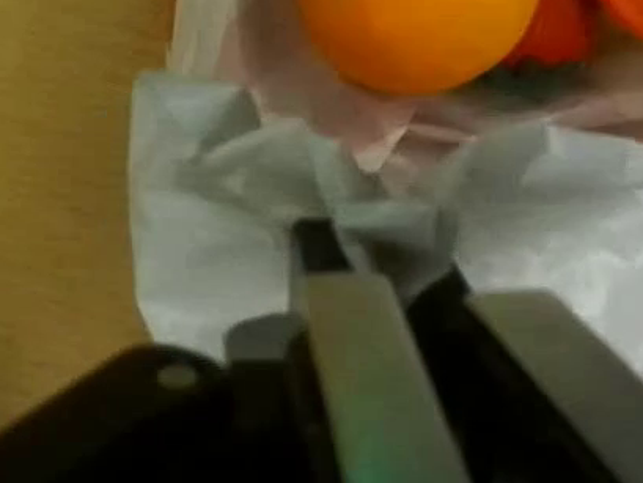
1. Could you work out the distance between the spot at (x=378, y=103) and the spot at (x=271, y=368), in mm?
245
2. How far away does the spot at (x=271, y=368) sit from the point where this was shot, in mm?
131
3. How far is it from the spot at (x=502, y=345) over to the spot at (x=263, y=13), in mm?
245
4. Where along the depth axis is the spot at (x=263, y=13), counting from the camera, in mm?
360
